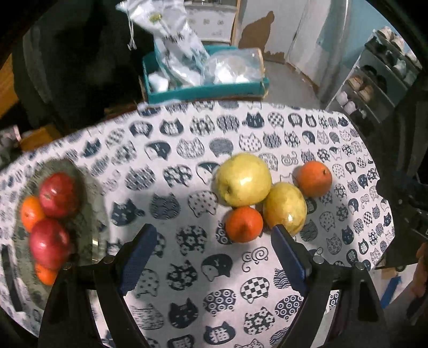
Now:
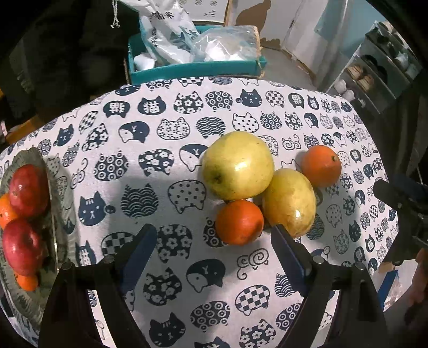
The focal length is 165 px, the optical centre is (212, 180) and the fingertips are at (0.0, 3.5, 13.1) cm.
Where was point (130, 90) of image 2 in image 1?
[152, 113]
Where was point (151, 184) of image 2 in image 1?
[174, 194]
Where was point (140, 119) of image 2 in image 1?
[162, 139]
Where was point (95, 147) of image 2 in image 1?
[125, 161]
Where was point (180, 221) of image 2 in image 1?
[197, 223]
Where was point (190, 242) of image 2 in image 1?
[205, 240]
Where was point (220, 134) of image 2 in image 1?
[228, 153]
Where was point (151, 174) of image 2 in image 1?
[173, 186]
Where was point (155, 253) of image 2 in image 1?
[177, 248]
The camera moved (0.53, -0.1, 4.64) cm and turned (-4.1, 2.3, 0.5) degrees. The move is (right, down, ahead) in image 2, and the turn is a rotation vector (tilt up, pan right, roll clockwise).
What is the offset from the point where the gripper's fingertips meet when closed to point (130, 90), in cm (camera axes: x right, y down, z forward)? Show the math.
Same point in image 1: (152, 113)
Lens distortion: too large to triangulate
Depth by eye ≈ 19.2 cm
Right of the camera ≈ -12.0 cm
Down from the camera ≈ -13.1 cm
From the fingertips = (right, down, depth) − fingertips = (-12.0, -13.1, 19.2) − (0.0, 3.5, 13.1) = (-12.0, -16.6, 6.1) cm
Would the fingertips close on that exact spot? no
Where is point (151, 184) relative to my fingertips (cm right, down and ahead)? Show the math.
Same point in image 1: (174, 194)
Lens distortion: too large to triangulate
Depth by eye ≈ 16.3 cm
Right of the camera ≈ -6.4 cm
Down from the camera ≈ 0.4 cm
From the fingertips = (right, down, depth) − fingertips = (-6.4, 0.4, 16.3) − (0.0, 3.5, 13.1) = (-6.4, -3.1, 3.2) cm
Would the fingertips close on that exact spot? no
